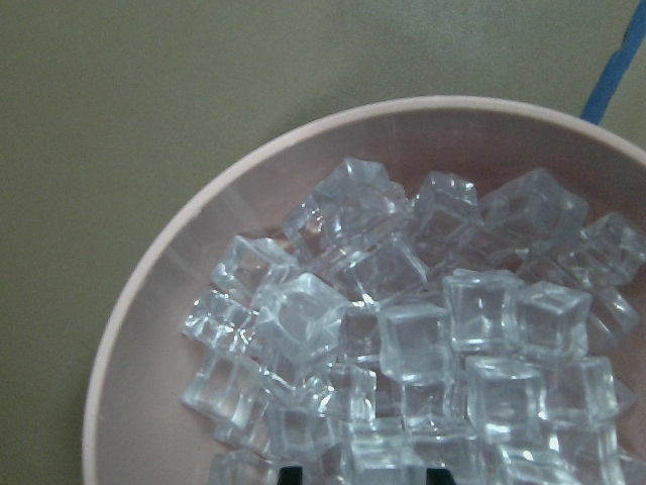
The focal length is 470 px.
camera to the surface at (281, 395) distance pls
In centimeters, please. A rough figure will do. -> 17 centimeters
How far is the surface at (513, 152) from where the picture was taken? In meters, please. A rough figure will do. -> 0.15 meters
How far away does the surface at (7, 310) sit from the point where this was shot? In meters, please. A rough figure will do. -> 0.22 meters
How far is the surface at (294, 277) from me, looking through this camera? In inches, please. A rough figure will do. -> 7 inches
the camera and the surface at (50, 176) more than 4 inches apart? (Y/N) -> Y
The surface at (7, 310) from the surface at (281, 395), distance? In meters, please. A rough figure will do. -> 0.15 meters
